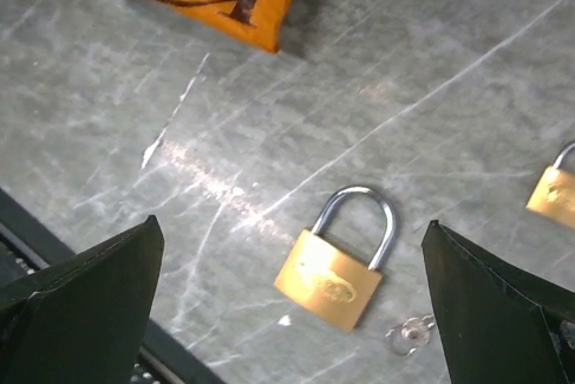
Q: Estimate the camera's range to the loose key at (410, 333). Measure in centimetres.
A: 33.2 cm
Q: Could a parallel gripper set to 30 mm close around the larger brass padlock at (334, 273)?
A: No
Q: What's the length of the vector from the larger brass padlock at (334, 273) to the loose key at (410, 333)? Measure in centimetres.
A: 6.9 cm
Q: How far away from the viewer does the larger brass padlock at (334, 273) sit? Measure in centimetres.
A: 33.1 cm
